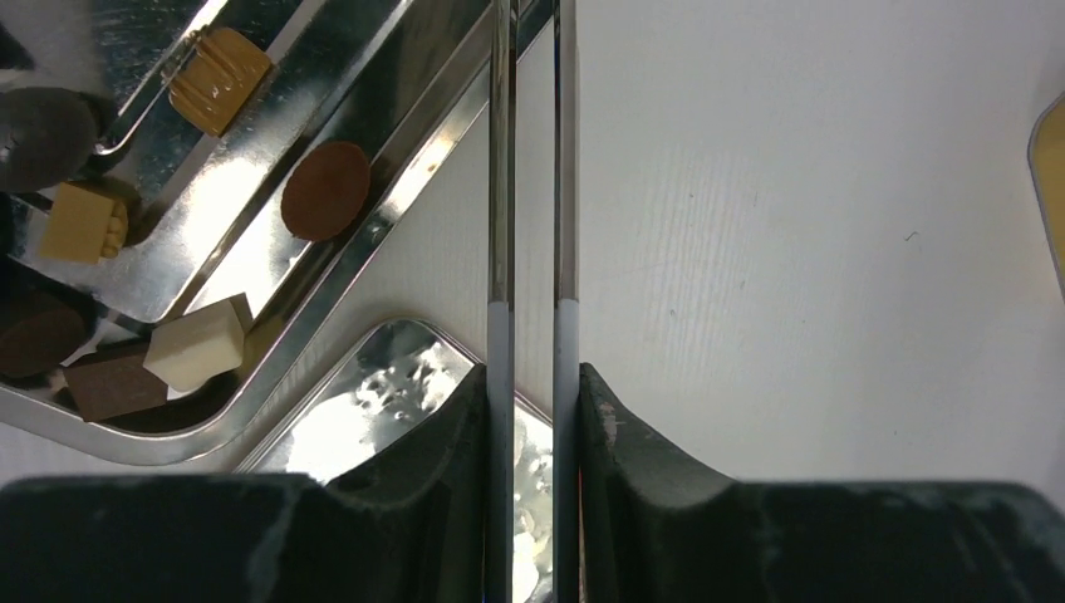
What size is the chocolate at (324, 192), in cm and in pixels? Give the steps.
Physical size ≈ 3.6 cm
Endpoints: (302, 238), (350, 142)
Size in the image = √((350 - 302)² + (238 - 142)²) = 107 px
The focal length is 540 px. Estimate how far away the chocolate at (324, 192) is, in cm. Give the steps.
Distance from the camera = focal length × physical size / size in the image = 540 × 3.6 / 107 = 18.2 cm
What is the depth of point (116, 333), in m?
0.19
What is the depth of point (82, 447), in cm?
18.4
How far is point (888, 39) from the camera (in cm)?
27.4
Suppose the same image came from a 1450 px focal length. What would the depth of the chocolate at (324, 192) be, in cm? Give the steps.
Distance from the camera = focal length × physical size / size in the image = 1450 × 3.6 / 107 = 48.8 cm
